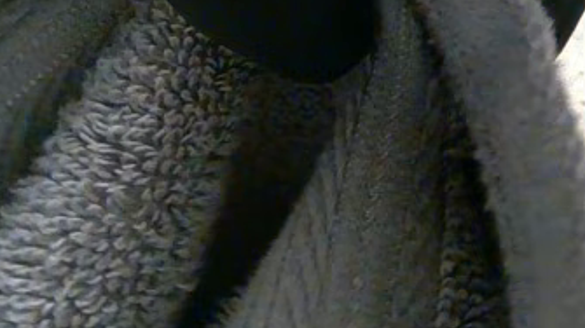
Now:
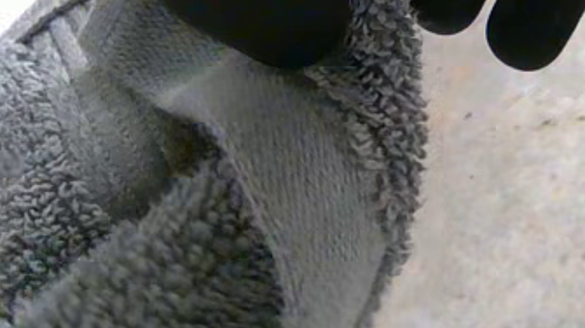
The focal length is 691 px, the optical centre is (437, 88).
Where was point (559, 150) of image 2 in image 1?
out of view
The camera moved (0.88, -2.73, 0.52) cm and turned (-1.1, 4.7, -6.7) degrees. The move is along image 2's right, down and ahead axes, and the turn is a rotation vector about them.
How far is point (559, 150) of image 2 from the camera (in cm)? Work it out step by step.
Match in image 1: out of view, so can't triangulate
Depth by eye ~ 72.6 cm
